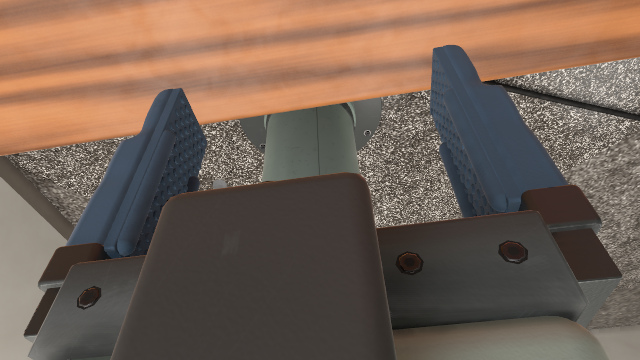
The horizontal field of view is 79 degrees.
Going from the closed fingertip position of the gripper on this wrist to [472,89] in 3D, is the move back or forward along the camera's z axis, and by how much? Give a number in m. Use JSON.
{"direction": "back", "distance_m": 0.038}

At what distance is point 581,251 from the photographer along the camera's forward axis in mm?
76

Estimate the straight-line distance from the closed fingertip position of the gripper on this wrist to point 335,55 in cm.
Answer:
25.2

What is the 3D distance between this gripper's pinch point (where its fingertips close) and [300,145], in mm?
827

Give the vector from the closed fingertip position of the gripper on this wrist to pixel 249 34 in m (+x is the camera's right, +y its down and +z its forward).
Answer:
(-0.063, -0.107, 0.216)

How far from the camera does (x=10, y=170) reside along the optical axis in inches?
57.37

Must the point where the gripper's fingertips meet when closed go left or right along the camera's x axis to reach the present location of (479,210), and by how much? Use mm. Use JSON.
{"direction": "right", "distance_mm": 48}

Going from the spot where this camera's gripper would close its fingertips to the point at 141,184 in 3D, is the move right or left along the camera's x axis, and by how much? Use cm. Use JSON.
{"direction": "left", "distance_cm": 4.8}

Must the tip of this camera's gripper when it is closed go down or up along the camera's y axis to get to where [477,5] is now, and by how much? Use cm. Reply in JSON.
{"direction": "up", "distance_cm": 12.8}

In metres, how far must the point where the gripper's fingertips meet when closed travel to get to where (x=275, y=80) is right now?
0.265

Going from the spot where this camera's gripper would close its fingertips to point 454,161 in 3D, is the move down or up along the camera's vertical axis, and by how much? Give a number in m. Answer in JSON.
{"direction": "down", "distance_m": 0.026}

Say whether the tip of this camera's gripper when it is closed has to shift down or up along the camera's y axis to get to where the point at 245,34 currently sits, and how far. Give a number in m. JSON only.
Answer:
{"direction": "up", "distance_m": 0.106}

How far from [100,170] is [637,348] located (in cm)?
331.9

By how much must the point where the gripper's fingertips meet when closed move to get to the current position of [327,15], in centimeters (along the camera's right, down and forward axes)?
(1.1, -12.0, 20.6)

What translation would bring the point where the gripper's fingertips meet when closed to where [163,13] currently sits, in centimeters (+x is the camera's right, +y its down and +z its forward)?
(-13.9, -12.0, 20.0)

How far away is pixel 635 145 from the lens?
4.928 ft

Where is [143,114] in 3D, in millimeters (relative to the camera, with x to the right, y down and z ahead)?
(-196, -73, 431)

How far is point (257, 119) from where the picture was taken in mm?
1308

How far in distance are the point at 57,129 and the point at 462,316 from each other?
0.504 metres

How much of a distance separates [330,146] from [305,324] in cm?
95.2
